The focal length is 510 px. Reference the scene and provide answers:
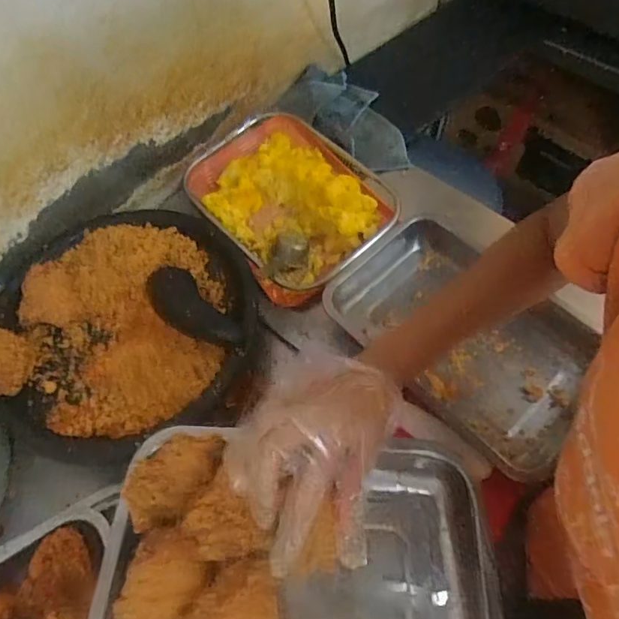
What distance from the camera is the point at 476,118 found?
1.190m

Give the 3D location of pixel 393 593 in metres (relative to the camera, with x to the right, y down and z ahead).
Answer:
(0.067, 0.223, 0.439)

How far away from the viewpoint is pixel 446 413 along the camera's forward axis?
1.953 ft

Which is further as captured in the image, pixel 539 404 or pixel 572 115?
pixel 572 115

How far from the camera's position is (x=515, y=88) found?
3.696 ft

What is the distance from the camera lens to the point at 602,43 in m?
1.013

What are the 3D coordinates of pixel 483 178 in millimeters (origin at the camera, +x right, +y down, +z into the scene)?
(471, -359, 1369)

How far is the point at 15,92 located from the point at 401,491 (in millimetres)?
566

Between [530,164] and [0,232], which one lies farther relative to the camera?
[530,164]

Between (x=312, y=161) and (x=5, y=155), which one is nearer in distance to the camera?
(x=5, y=155)

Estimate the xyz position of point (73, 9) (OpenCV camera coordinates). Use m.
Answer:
(-0.253, -0.323, 0.508)

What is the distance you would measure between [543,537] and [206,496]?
1.040 feet

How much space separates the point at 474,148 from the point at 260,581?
115.5 centimetres

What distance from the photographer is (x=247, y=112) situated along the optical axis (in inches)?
31.58

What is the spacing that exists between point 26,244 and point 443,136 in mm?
971

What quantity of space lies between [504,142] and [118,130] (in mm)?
993

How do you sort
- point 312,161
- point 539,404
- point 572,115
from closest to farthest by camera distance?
point 539,404 → point 312,161 → point 572,115

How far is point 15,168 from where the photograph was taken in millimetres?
569

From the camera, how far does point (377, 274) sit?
672 mm

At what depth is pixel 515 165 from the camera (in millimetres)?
1343

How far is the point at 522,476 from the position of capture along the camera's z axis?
538mm

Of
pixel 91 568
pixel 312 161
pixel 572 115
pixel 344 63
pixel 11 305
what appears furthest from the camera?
pixel 572 115

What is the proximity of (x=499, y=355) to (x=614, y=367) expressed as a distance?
1.098 ft
